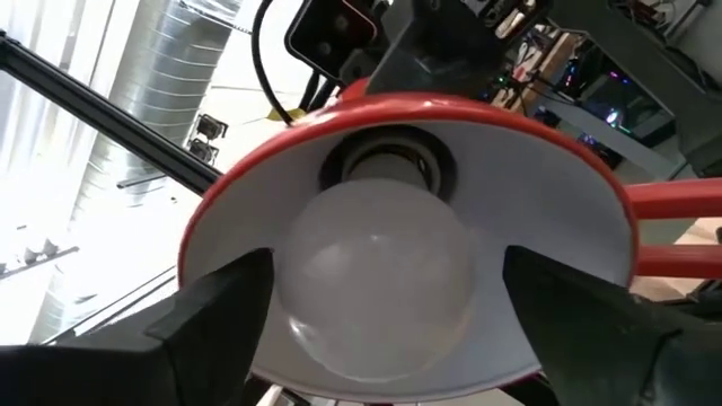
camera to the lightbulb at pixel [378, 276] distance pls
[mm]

Approximately 92 millimeters.

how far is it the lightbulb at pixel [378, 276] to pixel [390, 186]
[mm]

Approximately 23 millimeters.

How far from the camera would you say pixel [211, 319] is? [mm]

Approximately 70 millimeters.

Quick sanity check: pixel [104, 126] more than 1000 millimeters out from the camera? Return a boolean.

False

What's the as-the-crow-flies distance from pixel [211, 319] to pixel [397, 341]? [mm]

Approximately 46 millimeters.

